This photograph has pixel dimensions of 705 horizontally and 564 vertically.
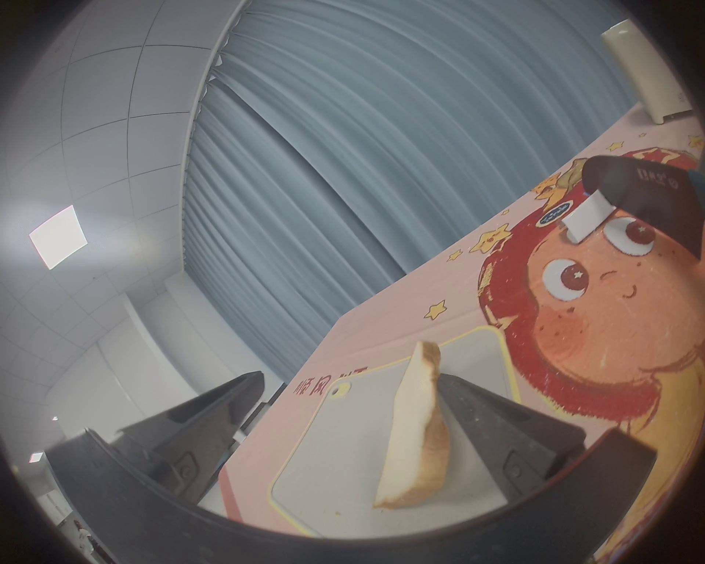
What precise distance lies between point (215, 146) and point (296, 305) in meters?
1.554

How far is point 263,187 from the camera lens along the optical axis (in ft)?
3.781

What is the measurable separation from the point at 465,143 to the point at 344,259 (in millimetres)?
862

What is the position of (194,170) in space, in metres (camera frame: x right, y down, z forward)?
(-1.628, -1.139, 1.429)

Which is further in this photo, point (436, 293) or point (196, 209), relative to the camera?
point (196, 209)

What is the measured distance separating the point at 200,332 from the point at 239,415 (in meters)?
3.638

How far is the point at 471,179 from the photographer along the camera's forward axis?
2.204 ft

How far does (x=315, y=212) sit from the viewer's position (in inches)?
42.05

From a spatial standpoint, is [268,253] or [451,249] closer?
[451,249]

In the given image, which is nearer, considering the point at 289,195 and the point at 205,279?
the point at 289,195

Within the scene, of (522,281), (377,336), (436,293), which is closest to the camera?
(522,281)

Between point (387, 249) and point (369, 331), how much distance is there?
65.2cm

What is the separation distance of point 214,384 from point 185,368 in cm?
55.8

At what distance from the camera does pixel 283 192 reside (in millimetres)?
1086

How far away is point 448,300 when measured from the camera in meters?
0.245

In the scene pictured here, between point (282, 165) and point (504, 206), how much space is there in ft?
3.891

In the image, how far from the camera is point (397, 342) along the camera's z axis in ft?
0.852

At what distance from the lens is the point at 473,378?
12.3 centimetres

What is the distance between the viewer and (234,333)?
2872mm

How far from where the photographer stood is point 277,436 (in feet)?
0.833

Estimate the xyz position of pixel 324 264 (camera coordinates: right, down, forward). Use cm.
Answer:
(-18.9, -11.7, 126.8)

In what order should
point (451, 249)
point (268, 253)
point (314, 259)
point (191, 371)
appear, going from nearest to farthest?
point (451, 249), point (314, 259), point (268, 253), point (191, 371)

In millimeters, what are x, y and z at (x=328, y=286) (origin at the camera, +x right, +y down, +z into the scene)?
(-172, 38, 1370)
